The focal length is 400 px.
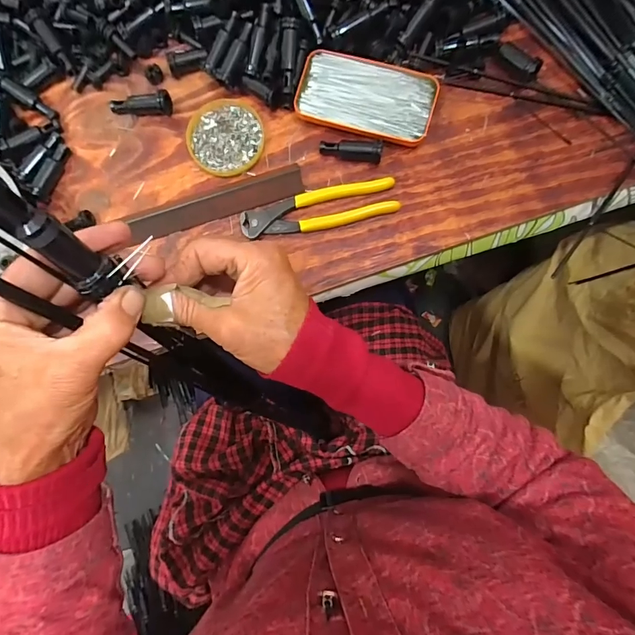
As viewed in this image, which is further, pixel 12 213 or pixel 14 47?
pixel 14 47

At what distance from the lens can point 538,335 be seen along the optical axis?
2.355 feet

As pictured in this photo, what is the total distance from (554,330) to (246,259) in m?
0.635

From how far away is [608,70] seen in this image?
43.2 centimetres

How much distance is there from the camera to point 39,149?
44.4 centimetres

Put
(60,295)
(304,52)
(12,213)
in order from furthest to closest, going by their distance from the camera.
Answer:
(304,52) → (60,295) → (12,213)

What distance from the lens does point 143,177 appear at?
1.488 ft

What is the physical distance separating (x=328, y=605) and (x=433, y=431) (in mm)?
126

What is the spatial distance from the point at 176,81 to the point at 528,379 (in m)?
0.747

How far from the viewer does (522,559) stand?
0.683 ft

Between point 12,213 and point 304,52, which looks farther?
point 304,52

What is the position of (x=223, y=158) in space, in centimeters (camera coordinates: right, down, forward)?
(-10.5, -17.5, 44.8)

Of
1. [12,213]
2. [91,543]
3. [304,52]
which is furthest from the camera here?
[304,52]

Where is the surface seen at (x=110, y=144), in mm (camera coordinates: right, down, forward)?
(-237, -197, 459)

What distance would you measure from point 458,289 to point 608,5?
0.802 metres

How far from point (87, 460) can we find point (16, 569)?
7.1 centimetres

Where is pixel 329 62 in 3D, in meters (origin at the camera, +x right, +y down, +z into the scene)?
(0.013, -0.274, 0.441)

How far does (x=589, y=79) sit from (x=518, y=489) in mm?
434

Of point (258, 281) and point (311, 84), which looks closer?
point (258, 281)

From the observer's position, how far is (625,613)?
188 millimetres

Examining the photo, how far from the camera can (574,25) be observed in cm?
44.3

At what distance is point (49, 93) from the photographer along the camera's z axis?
18.37 inches

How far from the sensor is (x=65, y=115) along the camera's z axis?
467 millimetres
